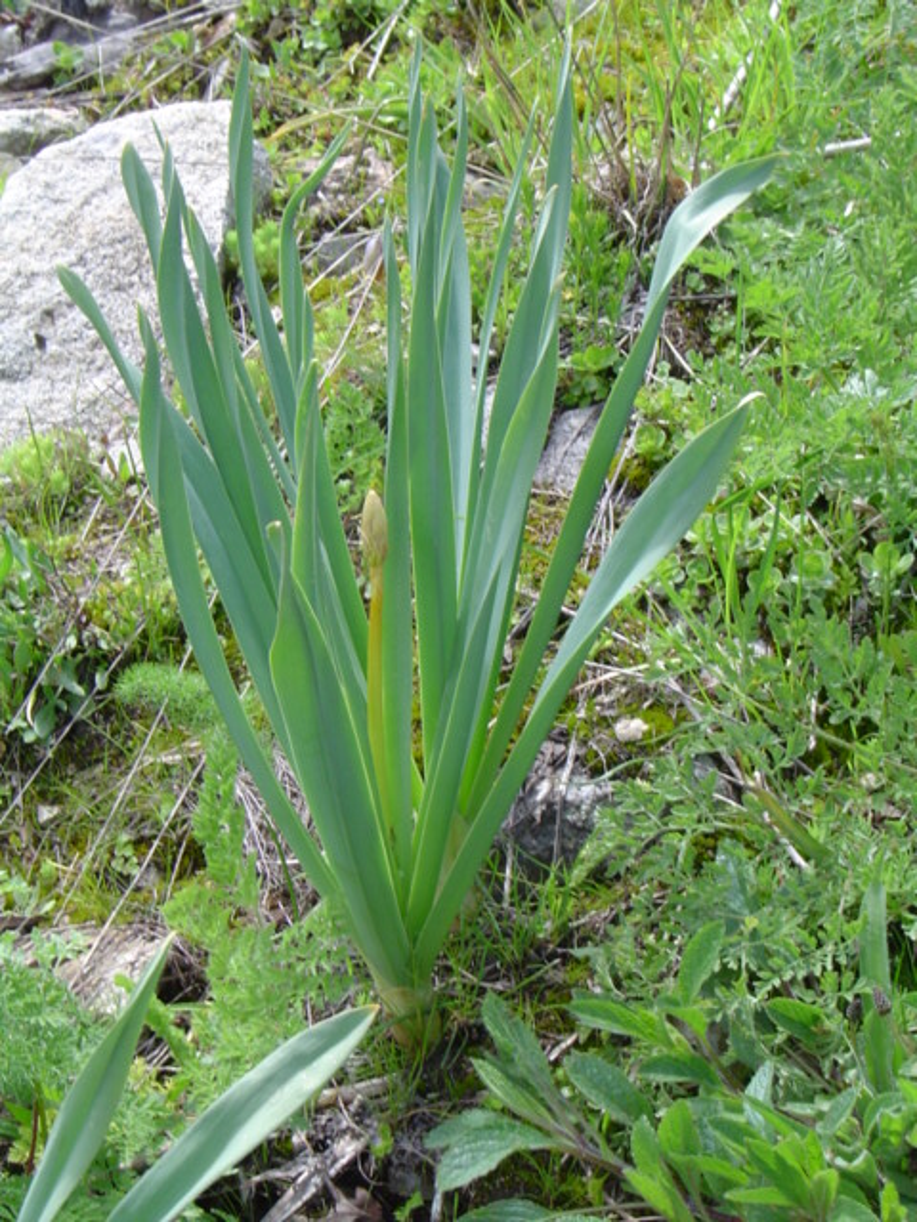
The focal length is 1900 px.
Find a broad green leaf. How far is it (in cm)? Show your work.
Pixel: (90, 1106)
Endpoints: (35, 1221), (169, 940)
Apparent size = sqrt((169 - 35)**2 + (1221 - 940)**2) = 311 px
Physical size ~ 11.4 cm
Distance = focal length * physical size / apparent size = 1900 * 11.4 / 311 = 69.6 cm
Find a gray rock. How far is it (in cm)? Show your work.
Pixel: (554, 806)
Endpoints: (535, 862), (574, 751)
Apparent size = sqrt((574 - 535)**2 + (862 - 751)**2) = 118 px
Physical size ~ 6.2 cm
Distance = focal length * physical size / apparent size = 1900 * 6.2 / 118 = 99.8 cm
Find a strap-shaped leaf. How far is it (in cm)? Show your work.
Pixel: (608, 443)
Endpoints: (470, 804), (734, 168)
Apparent size = sqrt((734 - 470)**2 + (804 - 168)**2) = 689 px
Physical size ~ 29.9 cm
Distance = focal length * physical size / apparent size = 1900 * 29.9 / 689 = 82.5 cm
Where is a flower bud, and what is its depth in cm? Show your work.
Pixel: (373, 531)
Endpoints: (371, 489), (375, 568)
Apparent size = sqrt((375 - 371)**2 + (568 - 489)**2) = 79 px
Physical size ~ 3.3 cm
Distance = focal length * physical size / apparent size = 1900 * 3.3 / 79 = 79.4 cm
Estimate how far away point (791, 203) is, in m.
1.209
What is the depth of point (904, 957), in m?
0.893
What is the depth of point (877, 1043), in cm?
78.0
